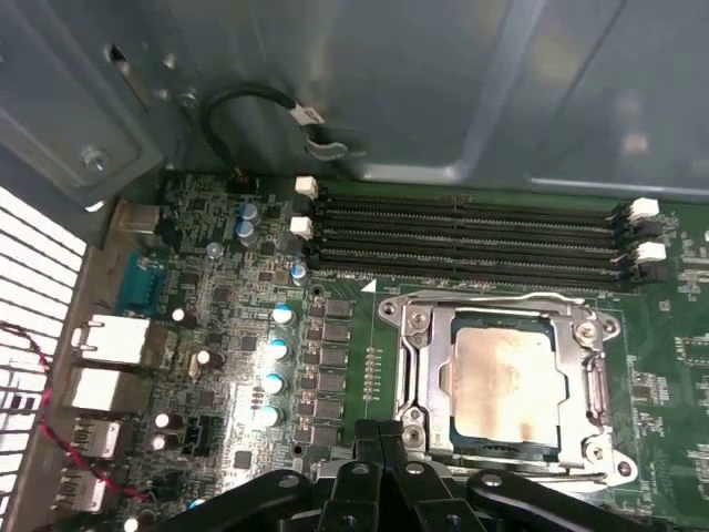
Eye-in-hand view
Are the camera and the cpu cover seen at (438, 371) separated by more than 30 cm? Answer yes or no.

no

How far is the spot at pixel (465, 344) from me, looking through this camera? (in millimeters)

179 mm

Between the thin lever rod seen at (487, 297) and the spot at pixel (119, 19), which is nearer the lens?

the spot at pixel (119, 19)

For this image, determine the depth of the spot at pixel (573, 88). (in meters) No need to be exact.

0.15 m

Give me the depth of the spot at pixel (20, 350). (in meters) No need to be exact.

0.14 m

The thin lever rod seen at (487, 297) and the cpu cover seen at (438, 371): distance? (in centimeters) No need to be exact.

4 cm

